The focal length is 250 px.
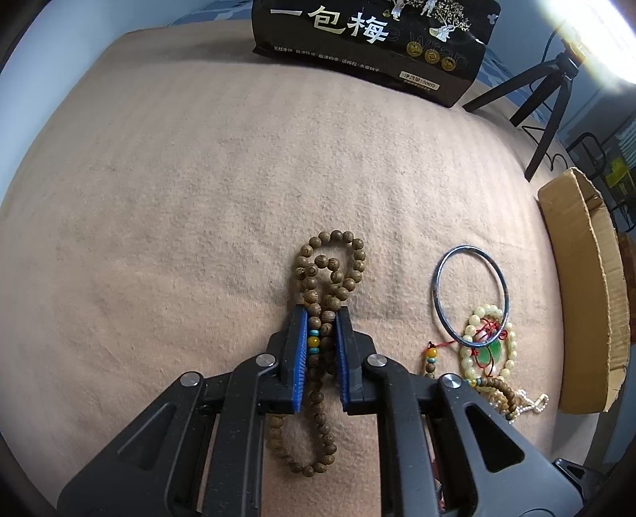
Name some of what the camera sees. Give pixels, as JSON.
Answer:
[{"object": "brown wooden bead strand", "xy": [334, 271]}, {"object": "black snack bag", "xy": [369, 35]}]

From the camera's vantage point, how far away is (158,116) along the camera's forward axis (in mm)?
150

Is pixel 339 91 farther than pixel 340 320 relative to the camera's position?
Yes

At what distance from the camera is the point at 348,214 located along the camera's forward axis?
0.469 ft

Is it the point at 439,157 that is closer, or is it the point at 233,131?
the point at 233,131

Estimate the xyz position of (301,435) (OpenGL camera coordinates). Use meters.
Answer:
(-0.009, -0.092, -0.097)

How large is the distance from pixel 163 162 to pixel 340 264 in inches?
5.38

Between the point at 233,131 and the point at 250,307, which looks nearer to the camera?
the point at 250,307

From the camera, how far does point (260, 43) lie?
18.0cm

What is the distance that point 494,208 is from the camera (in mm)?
171

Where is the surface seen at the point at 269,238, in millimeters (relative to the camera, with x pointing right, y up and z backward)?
(-27, 7, -131)

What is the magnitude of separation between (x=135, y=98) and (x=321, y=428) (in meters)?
0.305

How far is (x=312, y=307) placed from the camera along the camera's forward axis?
4.46 inches

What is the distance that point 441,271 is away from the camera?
5.54 inches

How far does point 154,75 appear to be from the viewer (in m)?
0.169

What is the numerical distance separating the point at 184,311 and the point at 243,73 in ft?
0.696

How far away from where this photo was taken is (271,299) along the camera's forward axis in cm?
12.0

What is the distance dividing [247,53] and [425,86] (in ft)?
0.650
